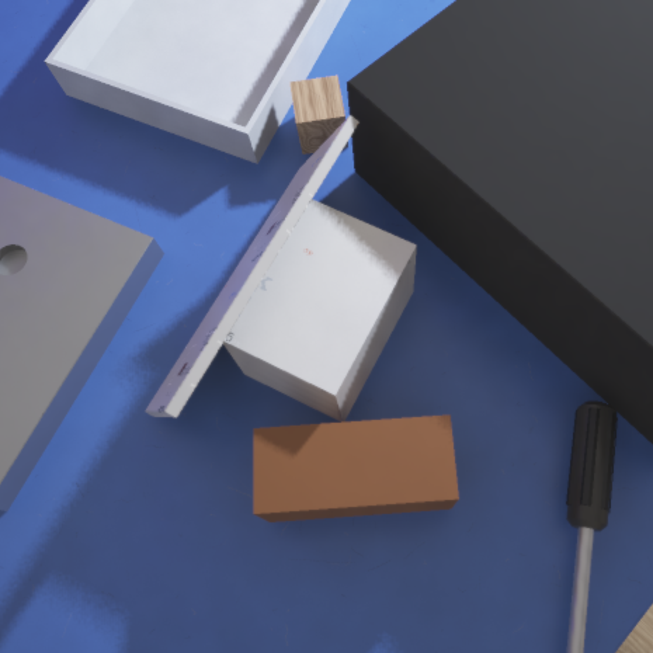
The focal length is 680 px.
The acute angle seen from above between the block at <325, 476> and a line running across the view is 2°.
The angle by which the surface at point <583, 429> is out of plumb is 38°.
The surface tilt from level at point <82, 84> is 90°.
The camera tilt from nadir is 22°.
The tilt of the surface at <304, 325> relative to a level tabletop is 0°.
